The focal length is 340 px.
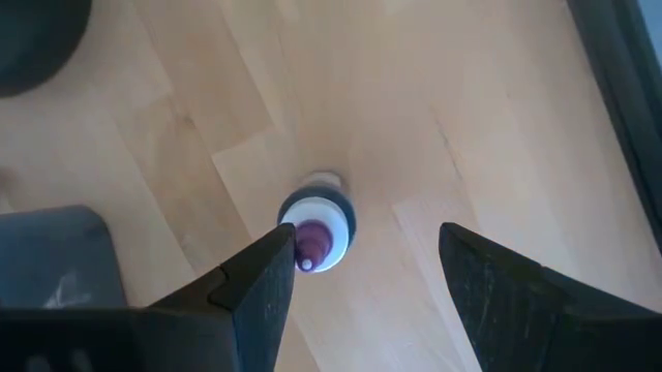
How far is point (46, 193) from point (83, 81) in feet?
0.261

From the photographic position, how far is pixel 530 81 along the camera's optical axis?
0.204 meters

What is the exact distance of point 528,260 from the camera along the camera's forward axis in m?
0.074

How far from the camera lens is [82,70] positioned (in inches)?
8.33

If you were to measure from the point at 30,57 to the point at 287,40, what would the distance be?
147 mm

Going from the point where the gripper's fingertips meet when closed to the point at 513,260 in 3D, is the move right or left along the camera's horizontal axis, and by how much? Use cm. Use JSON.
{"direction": "right", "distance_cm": 3.0}

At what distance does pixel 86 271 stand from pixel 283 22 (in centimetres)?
19.1

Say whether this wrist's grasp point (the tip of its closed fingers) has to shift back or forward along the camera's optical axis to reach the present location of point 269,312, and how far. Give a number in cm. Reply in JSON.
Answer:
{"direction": "back", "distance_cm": 2.1}

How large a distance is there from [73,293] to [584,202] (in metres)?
0.312

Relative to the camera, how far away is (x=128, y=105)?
21.4cm

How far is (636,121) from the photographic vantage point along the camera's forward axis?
204mm

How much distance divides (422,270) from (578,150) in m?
0.123

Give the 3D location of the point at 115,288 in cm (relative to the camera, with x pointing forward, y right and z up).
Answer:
(22.3, -14.3, -6.9)

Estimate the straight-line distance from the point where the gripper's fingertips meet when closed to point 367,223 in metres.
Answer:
0.111

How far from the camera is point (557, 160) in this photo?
211 millimetres

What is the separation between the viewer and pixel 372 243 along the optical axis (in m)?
0.221

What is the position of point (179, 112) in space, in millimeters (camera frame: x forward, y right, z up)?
(214, -96, 46)

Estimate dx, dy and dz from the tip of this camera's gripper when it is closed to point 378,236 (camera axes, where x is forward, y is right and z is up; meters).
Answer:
(0.111, 0.021, -0.015)

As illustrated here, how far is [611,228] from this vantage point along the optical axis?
0.216 metres

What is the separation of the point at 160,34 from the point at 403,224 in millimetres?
193

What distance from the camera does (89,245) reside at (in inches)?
8.17

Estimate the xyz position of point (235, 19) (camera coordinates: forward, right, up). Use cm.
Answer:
(20.4, -5.7, 10.1)
